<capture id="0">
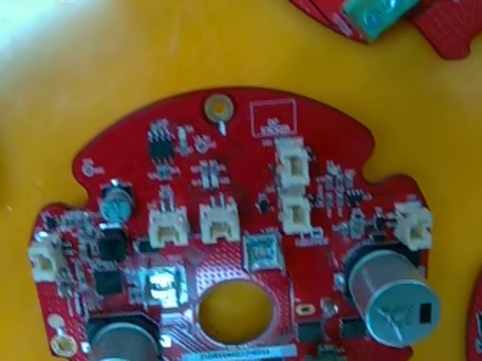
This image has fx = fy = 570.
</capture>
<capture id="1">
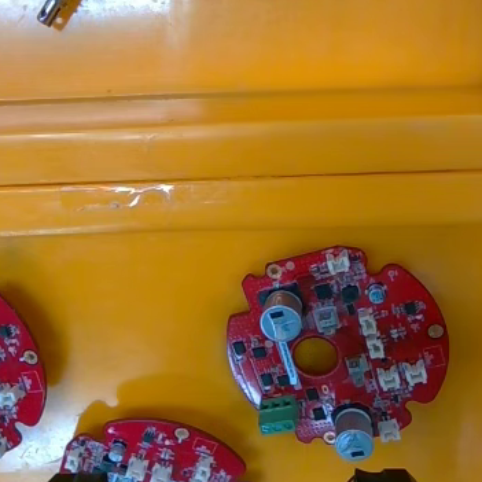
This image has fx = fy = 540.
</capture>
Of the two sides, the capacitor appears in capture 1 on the right.
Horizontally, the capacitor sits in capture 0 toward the right.
